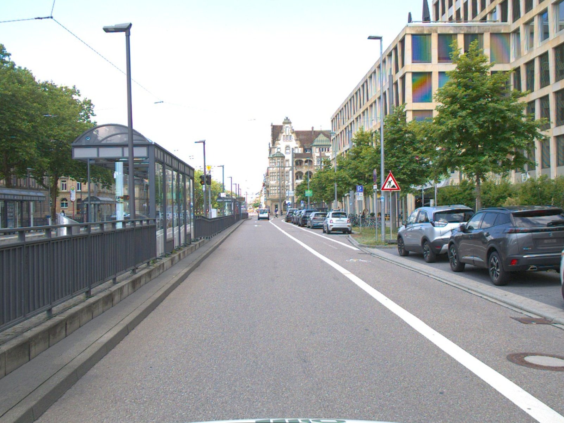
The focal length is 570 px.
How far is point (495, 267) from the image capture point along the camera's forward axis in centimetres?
1213

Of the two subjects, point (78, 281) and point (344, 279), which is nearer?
point (78, 281)

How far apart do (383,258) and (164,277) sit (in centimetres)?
948

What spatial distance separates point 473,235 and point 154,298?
7710 mm

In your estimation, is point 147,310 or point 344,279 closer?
point 147,310

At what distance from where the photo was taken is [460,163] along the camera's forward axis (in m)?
24.1

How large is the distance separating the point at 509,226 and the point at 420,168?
24077 mm

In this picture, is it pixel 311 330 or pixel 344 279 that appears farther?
pixel 344 279

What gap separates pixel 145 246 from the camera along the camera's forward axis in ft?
37.2

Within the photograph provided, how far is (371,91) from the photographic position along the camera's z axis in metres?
77.6

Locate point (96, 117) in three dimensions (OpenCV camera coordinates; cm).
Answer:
(-2548, -1235, 7754)

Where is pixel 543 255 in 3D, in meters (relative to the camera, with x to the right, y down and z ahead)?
(5.11, 0.81, 11.23)

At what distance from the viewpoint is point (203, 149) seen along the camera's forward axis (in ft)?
91.9

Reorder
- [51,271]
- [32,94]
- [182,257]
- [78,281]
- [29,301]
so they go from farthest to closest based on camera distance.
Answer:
[32,94], [182,257], [78,281], [51,271], [29,301]

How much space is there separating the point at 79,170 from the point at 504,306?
67813 mm

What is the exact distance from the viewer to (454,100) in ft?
79.8

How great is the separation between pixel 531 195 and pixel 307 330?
2915 cm

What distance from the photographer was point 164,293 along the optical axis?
9.73 m

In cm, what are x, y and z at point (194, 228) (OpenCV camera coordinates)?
(-324, 59, 2103)

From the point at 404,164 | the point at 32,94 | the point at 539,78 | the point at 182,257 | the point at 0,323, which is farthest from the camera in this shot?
the point at 539,78

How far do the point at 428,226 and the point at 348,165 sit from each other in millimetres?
33198

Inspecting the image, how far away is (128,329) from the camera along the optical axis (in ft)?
23.1

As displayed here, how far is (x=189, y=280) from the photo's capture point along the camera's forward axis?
494 inches
